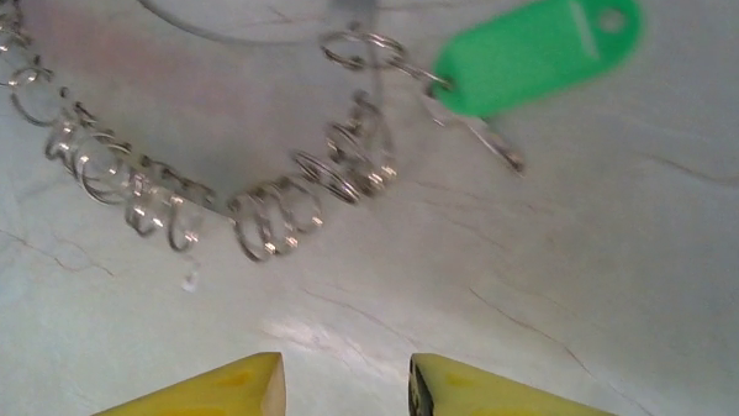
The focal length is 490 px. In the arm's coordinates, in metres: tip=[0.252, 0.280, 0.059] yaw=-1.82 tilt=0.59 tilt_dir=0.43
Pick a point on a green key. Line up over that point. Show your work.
Green key: pixel (528, 47)
Where the gripper would land: (411, 317)
Gap right in the picture ≈ 0.032 m
Gap up in the picture ≈ 0.070 m
Picture right, in the arm's axes = (cos(yaw), sin(yaw)) = (cos(-1.82), sin(-1.82)) = (-0.247, -0.969)
Picture up, in the arm's axes = (-sin(yaw), cos(yaw)) = (0.969, -0.247)
Move = gap right × picture right + gap up × picture up = 0.032 × (-0.247, -0.969) + 0.070 × (0.969, -0.247) = (0.060, -0.048) m
Goal = tip + move = (0.252, 0.280) + (0.060, -0.048) = (0.312, 0.232) m
Length of the move = √(0.060² + (-0.048)²) = 0.077 m
Already lined up (within 0.02 m)? 0.077 ≥ 0.02, so no
